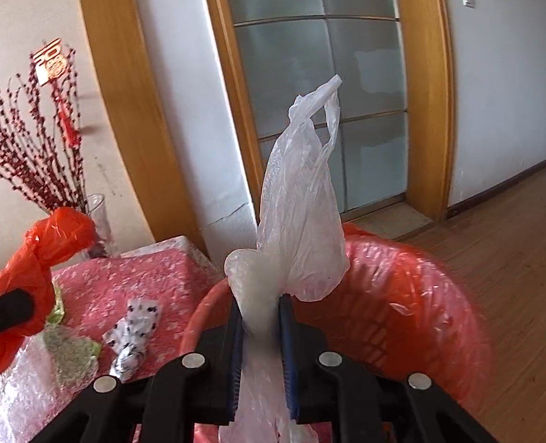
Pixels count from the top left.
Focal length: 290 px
In camera coordinates, the point at x=136, y=359 has a depth of 23.0 cm.
In camera coordinates, the point at x=489, y=263 has a depth of 112.1 cm.
In camera coordinates, the point at x=37, y=189 has a depth of 46.6 cm.
In camera coordinates, the point at x=368, y=203 has a depth of 159.8 cm.
In camera coordinates, the point at x=356, y=312 has a depth of 37.3 cm.
In camera coordinates, the point at x=456, y=184 has a depth of 136.1 cm.
The z-distance from the camera to the point at x=358, y=239 is 33.7 cm.
